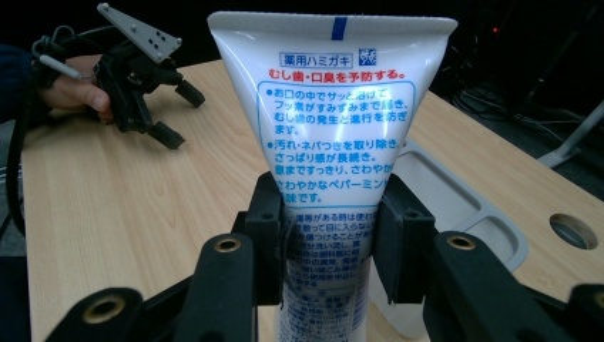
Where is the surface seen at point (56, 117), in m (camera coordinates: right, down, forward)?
(-0.338, -0.073, 0.423)

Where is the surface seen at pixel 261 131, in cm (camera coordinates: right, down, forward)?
(-1.0, -1.0, 8.1)

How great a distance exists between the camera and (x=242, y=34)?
77mm

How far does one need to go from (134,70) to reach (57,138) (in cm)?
14.8

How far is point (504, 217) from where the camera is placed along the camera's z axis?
0.22m

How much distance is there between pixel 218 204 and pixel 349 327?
0.883 ft

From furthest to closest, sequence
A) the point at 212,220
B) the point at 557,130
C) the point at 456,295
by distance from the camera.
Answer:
the point at 557,130
the point at 212,220
the point at 456,295

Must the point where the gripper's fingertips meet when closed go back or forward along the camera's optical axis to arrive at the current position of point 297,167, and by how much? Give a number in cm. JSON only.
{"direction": "back", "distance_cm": 3.1}

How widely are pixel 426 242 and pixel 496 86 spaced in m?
2.34

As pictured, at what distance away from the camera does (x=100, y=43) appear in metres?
0.34

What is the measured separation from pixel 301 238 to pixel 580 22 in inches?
82.74

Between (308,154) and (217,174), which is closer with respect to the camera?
(308,154)

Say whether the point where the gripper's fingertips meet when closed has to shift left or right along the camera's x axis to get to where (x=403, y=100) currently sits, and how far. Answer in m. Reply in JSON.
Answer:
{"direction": "right", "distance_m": 0.017}

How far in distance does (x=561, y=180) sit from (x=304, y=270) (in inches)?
19.51

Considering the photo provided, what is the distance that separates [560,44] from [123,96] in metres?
2.08

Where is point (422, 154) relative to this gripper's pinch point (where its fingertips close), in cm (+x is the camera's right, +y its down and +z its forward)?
(9.4, -2.0, 15.0)

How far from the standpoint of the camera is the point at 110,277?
27.8 cm

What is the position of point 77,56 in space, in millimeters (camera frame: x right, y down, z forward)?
(-262, -134, 359)

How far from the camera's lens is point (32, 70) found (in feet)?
1.13

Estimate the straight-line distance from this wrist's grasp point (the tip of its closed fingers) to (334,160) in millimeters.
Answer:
33

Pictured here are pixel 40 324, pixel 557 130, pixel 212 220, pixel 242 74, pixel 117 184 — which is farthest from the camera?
pixel 557 130

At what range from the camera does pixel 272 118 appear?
0.08 metres

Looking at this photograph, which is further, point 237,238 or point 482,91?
point 482,91

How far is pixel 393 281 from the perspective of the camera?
0.08 meters

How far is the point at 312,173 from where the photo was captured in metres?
0.08

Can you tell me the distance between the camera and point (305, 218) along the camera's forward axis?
8.5cm

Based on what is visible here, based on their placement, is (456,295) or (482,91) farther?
(482,91)
